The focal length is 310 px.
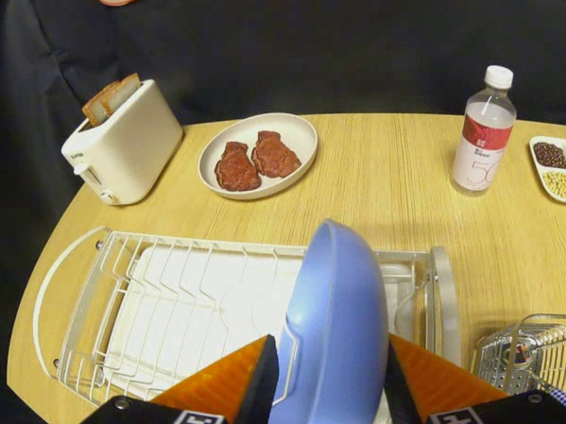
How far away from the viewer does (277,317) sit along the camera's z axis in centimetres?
30.3

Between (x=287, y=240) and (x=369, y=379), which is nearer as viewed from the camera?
(x=369, y=379)

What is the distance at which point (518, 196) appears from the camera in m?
0.318

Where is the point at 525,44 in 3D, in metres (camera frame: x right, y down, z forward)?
(0.391, -0.331, 0.320)

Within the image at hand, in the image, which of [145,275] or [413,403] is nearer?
[413,403]

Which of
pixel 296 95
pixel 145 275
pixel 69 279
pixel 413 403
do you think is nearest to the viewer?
pixel 413 403

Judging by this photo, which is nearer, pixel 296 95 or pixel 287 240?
pixel 287 240

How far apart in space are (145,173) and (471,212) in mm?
497

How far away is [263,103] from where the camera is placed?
24.25 inches

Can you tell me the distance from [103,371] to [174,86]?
65.8 cm

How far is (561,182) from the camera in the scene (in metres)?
0.291

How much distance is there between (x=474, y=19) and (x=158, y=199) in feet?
2.049

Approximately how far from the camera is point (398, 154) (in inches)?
16.71

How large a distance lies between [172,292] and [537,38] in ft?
2.339

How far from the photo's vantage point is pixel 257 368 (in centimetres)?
11.0

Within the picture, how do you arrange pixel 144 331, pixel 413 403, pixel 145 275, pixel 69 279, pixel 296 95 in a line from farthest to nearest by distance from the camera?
pixel 296 95
pixel 69 279
pixel 145 275
pixel 144 331
pixel 413 403

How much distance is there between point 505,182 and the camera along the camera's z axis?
13.33 inches

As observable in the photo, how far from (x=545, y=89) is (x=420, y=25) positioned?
277 millimetres

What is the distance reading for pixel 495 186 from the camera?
340 millimetres

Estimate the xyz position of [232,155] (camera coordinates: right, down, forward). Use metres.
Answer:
(-0.082, -0.104, 0.487)

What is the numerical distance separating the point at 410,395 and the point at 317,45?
566 mm

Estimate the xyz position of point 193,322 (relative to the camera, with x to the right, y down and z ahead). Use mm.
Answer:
(-107, 144, 326)

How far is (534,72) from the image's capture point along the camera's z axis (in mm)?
355
